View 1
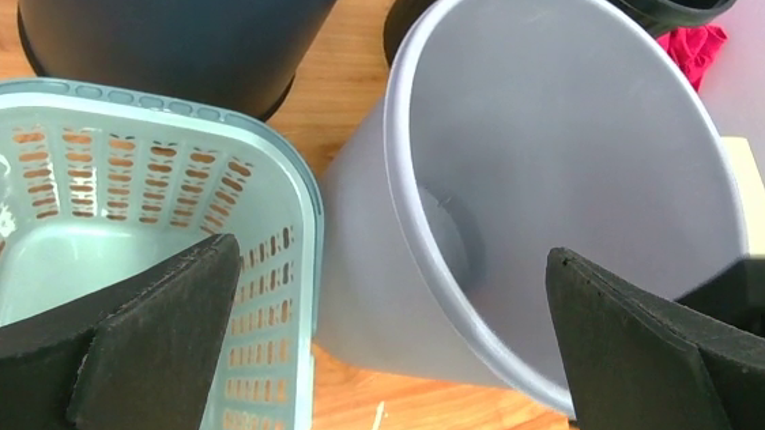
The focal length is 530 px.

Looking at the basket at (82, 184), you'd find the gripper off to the right in this shot.
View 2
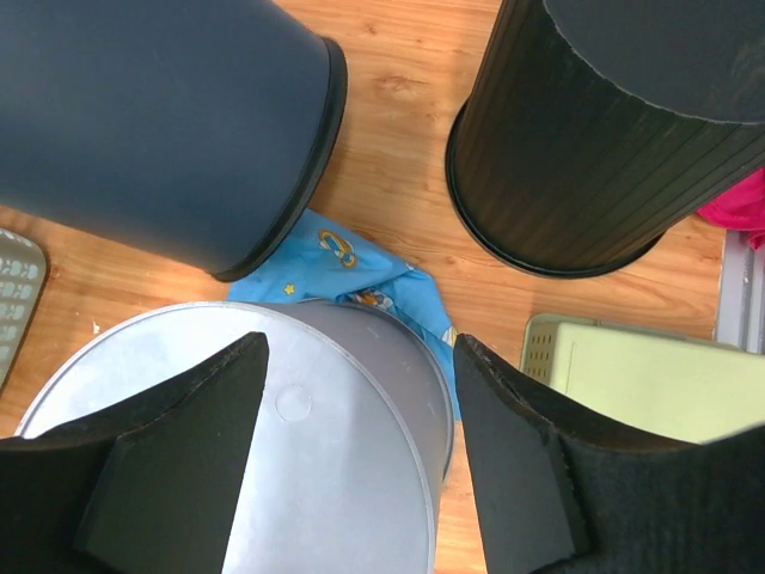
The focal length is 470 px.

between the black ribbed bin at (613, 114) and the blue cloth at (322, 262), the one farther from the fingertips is the blue cloth.
